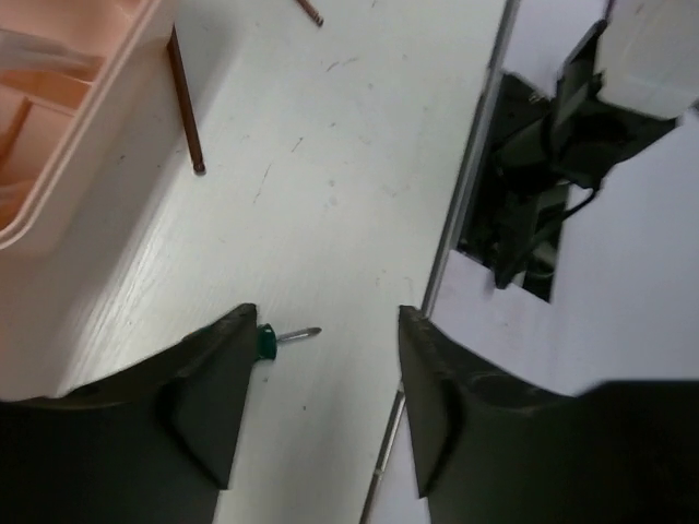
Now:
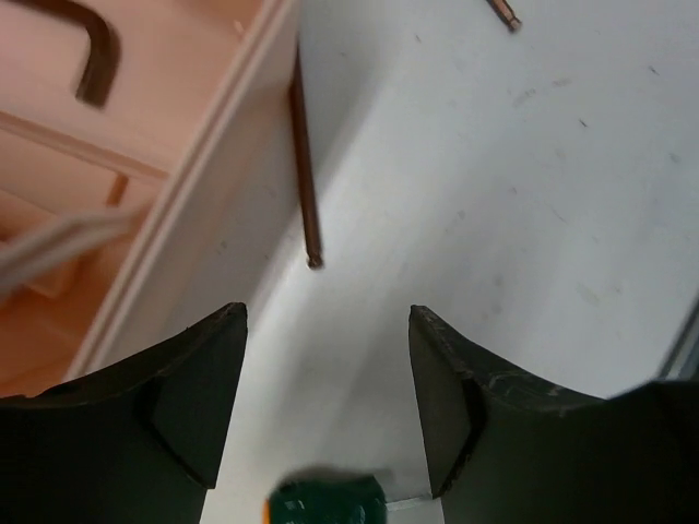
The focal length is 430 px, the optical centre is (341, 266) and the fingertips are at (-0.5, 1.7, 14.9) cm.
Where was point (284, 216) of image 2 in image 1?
[171, 137]
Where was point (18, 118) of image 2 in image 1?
out of view
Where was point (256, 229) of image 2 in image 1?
[149, 145]
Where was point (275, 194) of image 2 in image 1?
[162, 120]
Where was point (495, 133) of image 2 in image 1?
[316, 88]
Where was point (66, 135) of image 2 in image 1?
out of view
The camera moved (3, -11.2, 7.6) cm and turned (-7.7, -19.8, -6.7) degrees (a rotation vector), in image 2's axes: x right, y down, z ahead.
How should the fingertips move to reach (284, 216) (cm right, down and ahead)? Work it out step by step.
In image 1: (171, 137)
Lens distortion: small
With the camera's turn undone = (171, 137) rotated by (7.7, 19.8, 6.7) degrees = (342, 71)
Shift in y = 71 − 216 = -145 px
Pixels from centre = 71 − 266 = -195 px
Depth = (focal length × move down − pixels from centre × move ahead) ÷ shift = (430 × (-11.2) − (-195) × 7.6) ÷ (-145) = (-4816 − (-1482)) ÷ (-145) = -3334 ÷ (-145) = 23.0 cm
Right of the camera = (x − centre x) × depth ÷ focal length = (284 − 341) × 23.0 ÷ 430 = -3.0 cm
Down from the camera = (y − centre y) × depth ÷ focal length = (216 − 266) × 23.0 ÷ 430 = -2.7 cm
From the fingertips = (right, down, depth) − fingertips = (-3.0, -2.7, 23.0) − (-0.5, 1.7, 14.9) = (-2.5, -4.4, 8.1) cm
Would the fingertips close on that exact spot? no
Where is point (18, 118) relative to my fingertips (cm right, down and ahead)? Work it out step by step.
In image 1: out of view, so can't triangulate
Depth by eye ≈ 21.2 cm
Right of the camera ≈ -16.2 cm
Down from the camera ≈ -7.4 cm
From the fingertips = (right, down, depth) − fingertips = (-16.2, -7.4, 21.2) − (-0.5, 1.7, 14.9) = (-15.7, -9.1, 6.3) cm
Would the fingertips close on that exact spot? no
